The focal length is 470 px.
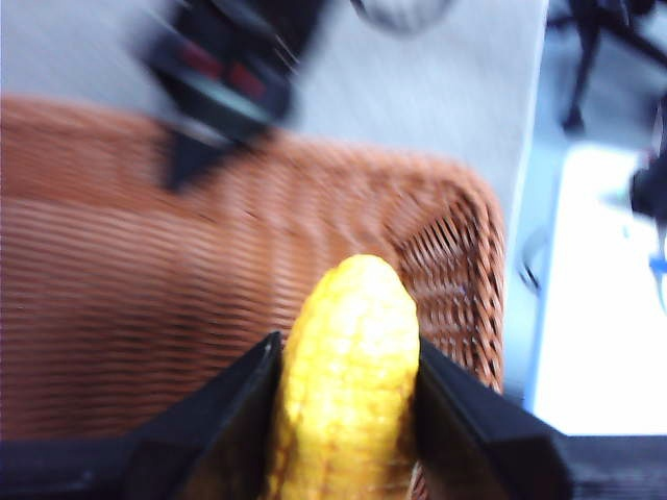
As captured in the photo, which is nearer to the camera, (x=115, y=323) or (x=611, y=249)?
(x=115, y=323)

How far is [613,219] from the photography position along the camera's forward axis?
37.7cm

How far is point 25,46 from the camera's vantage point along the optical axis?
0.367m

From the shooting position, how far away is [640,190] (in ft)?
1.240

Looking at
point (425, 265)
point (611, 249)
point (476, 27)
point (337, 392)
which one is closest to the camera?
point (337, 392)

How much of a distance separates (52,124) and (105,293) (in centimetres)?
8.9

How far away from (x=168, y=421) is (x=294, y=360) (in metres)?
0.029

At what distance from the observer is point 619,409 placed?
0.319m

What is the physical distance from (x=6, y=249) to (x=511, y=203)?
13.16 inches

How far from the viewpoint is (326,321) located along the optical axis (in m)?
0.103

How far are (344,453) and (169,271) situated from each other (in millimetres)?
199

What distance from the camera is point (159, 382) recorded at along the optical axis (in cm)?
24.6

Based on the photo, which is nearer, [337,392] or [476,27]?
[337,392]

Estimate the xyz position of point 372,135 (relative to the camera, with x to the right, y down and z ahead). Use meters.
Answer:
(0.026, -0.096, 0.394)

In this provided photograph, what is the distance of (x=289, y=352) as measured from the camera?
109 millimetres

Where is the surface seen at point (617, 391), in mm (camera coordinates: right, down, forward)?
(188, 96, 323)

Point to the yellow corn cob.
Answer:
[350, 375]

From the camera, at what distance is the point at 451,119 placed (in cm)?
39.6
